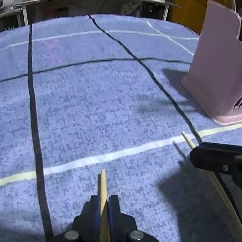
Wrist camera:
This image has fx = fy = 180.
Query: How far away does the blue cloth at <76, 101> sit from the point where this was shot (cm)?
Result: 18.9 cm
Query: How far away does the surface at <159, 148> sit from the point where this was shot (cm)?
Result: 16.2 cm
Query: How far away does the surface at <83, 153> sit from the point where this was shot (cm)?
Result: 14.6 cm
Query: How far away does the surface at <75, 185> sit from the point where this was shot (cm)?
Result: 12.6 cm
Query: How far away does the surface at <105, 8> sit from the point where this was shot (cm)?
Result: 134.4 cm
Query: How far away does the surface at <30, 92> sit from the point where this was shot (cm)?
Result: 19.2 cm
Query: Compute the depth of the surface at <26, 152> in camera coordinates. (in cm)
Result: 13.8 cm
Query: Distance, the blue cloth at <76, 101> to the surface at <105, 8> (cm)?
Result: 152.7 cm
